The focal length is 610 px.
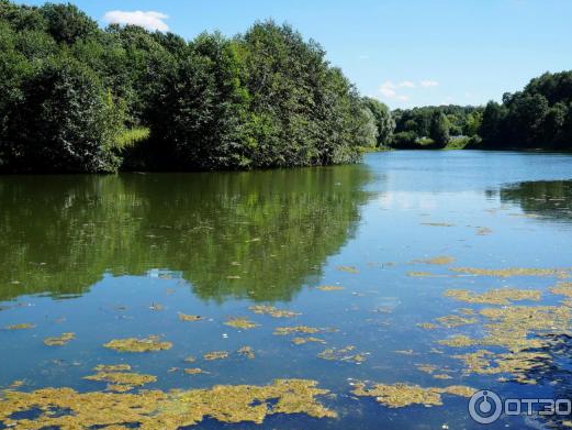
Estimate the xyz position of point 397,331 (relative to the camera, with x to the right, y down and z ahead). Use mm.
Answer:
(1566, 1627, 8486)

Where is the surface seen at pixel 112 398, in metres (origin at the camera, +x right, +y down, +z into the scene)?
(-1.80, 1.90, 6.38)

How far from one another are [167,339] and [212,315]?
47.6 inches

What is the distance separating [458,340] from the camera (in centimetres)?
807

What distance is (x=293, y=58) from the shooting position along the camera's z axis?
5592 centimetres

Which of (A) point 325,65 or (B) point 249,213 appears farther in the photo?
(A) point 325,65

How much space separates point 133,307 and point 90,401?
3.64m

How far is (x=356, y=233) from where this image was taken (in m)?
17.2

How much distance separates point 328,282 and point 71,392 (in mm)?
5833

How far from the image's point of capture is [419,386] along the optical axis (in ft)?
21.6

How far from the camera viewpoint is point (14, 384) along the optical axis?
22.2ft

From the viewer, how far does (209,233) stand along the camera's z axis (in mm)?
16940

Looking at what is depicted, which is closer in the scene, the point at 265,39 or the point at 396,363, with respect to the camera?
the point at 396,363

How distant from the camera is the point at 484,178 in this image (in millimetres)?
40990

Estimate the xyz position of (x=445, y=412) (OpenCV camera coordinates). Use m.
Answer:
(1.57, 1.94, 5.95)

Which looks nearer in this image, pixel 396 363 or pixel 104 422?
pixel 104 422

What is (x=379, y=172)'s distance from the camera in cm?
4932

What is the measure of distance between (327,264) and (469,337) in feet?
17.0

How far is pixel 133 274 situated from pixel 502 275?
287 inches

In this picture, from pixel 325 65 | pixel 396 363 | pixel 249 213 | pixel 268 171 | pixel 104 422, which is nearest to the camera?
pixel 104 422

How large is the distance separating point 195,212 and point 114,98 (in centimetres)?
3576

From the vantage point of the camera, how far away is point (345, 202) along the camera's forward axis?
996 inches

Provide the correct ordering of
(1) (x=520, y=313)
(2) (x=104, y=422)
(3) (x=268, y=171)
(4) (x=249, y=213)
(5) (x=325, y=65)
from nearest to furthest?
1. (2) (x=104, y=422)
2. (1) (x=520, y=313)
3. (4) (x=249, y=213)
4. (3) (x=268, y=171)
5. (5) (x=325, y=65)
